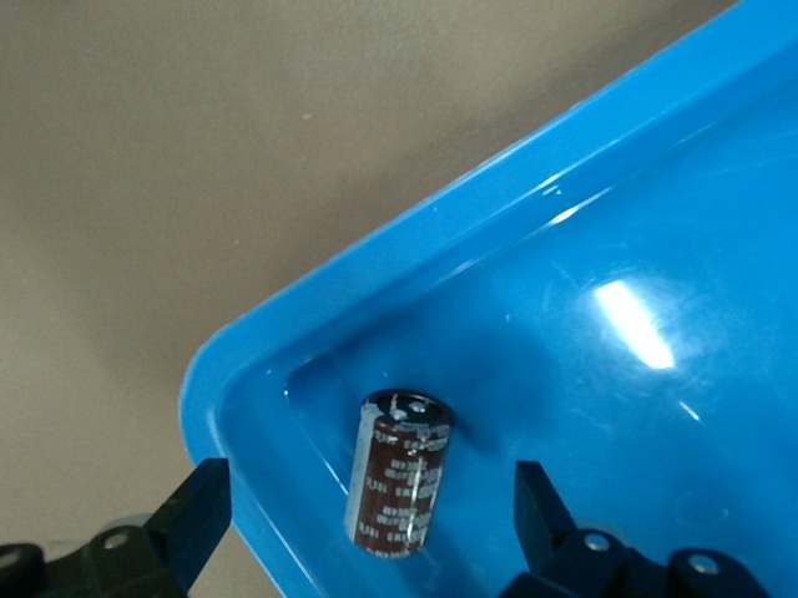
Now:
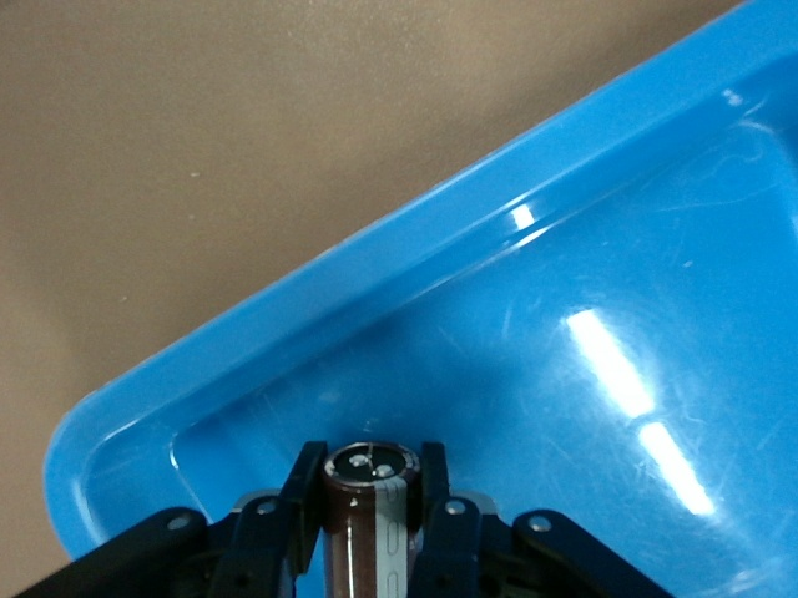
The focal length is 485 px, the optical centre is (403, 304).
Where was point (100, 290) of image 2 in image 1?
[213, 236]
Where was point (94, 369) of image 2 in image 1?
[207, 314]
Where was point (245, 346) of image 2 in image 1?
[379, 275]
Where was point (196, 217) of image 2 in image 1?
[308, 159]
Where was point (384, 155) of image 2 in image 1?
[499, 88]
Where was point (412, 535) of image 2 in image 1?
moved
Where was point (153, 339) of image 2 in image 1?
[266, 283]
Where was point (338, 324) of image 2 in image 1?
[455, 259]
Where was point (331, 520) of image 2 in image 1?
moved
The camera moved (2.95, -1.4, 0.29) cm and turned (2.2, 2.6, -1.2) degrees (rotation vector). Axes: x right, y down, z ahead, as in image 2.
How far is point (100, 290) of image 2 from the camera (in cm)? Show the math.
Same point in image 1: (213, 236)
Lens distortion: small
Without the rotation = (213, 236) rotated by (-2.2, -2.6, 1.2) degrees = (189, 250)
Parallax in x = 189 - 100 = 89 px
Pixels from centre = 189 - 403 = -214 px
Depth = (focal length × move right - pixels from centre × move ahead) / parallax = (485 × 2.95 - (-214) × 0.29) / 89 = (1430.75 - (-62.06)) / 89 = 1492.81 / 89 = 16.8 cm
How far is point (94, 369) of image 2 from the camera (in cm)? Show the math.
Same point in image 1: (207, 314)
Lens distortion: small
Without the rotation = (207, 314) rotated by (-2.2, -2.6, 1.2) degrees = (180, 329)
Parallax in x = 180 - 94 = 86 px
Pixels from centre = 180 - 403 = -223 px
Depth = (focal length × move right - pixels from centre × move ahead) / parallax = (485 × 2.95 - (-223) × 0.29) / 86 = (1430.75 - (-64.67)) / 86 = 1495.42 / 86 = 17.4 cm
